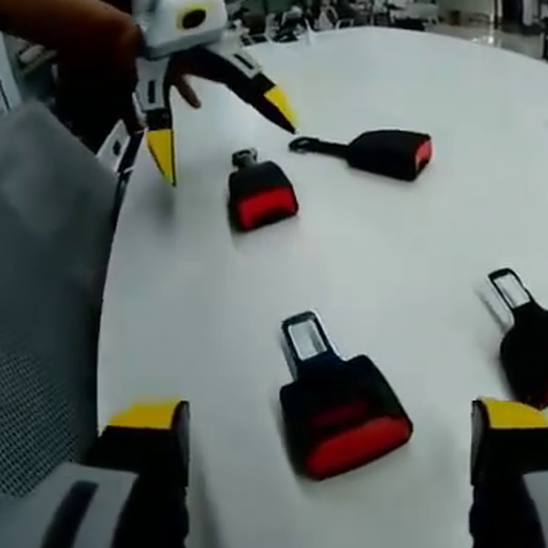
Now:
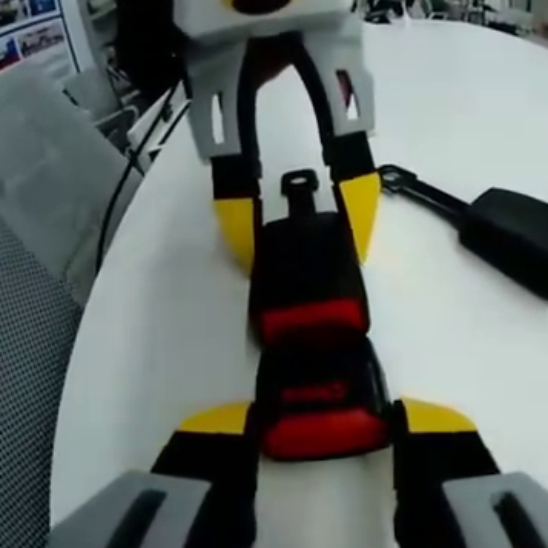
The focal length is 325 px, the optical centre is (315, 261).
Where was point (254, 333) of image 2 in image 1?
[235, 227]
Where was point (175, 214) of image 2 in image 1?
[162, 195]
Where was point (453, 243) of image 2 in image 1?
[344, 167]
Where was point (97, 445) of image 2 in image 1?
[138, 323]
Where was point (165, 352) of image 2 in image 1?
[178, 257]
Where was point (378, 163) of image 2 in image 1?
[294, 136]
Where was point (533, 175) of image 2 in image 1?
[403, 125]
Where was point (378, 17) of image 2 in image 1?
[286, 35]
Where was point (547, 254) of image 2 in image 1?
[398, 153]
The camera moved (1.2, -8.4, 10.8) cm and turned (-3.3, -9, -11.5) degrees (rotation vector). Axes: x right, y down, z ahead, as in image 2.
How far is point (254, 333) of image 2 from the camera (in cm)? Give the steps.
In image 1: (235, 227)
Lens distortion: small
Without the rotation = (235, 227) rotated by (3.3, 9, 11.5) degrees = (297, 199)
Disparity in y = 199 - 333 = -134 px
Pixels from centre = 199 - 261 = -62 px
Depth = (focal length · move down - pixels from centre · move ahead) / disparity = (325 · (-8.4) - (-62) · 10.8) / (-134) = (-2730 - (-669.6)) / (-134) = -2060.4 / (-134) = 15.4 cm
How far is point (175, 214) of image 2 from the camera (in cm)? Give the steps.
In image 1: (162, 195)
Lens distortion: too large to triangulate
Depth by eye ≈ 23.7 cm
